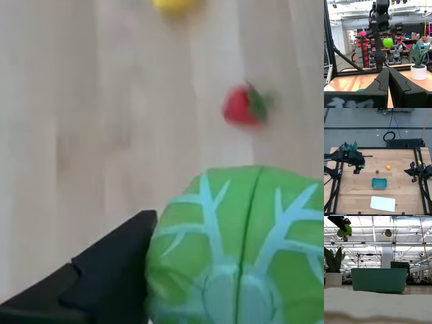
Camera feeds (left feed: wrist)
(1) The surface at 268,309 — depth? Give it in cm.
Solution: roughly 7.2 centimetres
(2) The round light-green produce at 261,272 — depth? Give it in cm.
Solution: roughly 7.3 centimetres
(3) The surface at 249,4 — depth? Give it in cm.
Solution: roughly 36.7 centimetres
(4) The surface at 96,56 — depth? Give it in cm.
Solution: roughly 40.8 centimetres
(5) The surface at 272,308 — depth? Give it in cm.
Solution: roughly 7.2 centimetres
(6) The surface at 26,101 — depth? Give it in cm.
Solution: roughly 42.3 centimetres
